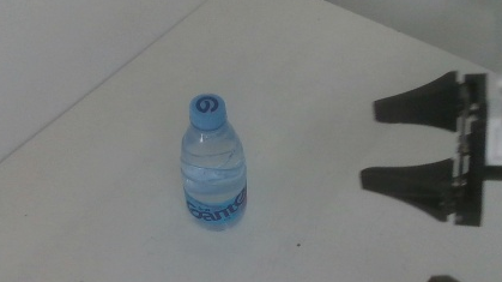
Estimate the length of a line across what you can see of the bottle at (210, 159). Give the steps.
True span ~ 6.3 cm
Edge pixels: (180, 159), (245, 159)
Span in the image = 245 - 180 = 65 px
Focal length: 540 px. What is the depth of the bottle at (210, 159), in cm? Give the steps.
Depth = focal length * true span / span in the image = 540 * 6.3 / 65 = 52.3 cm
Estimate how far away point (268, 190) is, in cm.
61.2
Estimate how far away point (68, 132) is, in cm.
67.4
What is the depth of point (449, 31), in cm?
88.8
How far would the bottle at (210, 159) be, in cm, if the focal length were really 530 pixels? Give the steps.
Depth = focal length * true span / span in the image = 530 * 6.3 / 65 = 51.4 cm
